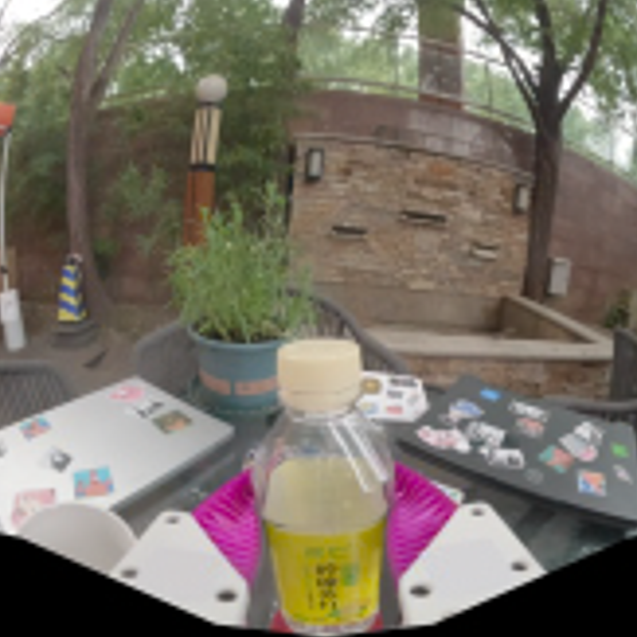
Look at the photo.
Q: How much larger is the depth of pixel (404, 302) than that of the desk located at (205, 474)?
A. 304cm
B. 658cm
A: A.
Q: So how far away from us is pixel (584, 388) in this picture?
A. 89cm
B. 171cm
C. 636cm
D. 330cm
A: B.
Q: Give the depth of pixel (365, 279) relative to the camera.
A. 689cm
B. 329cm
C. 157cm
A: B.
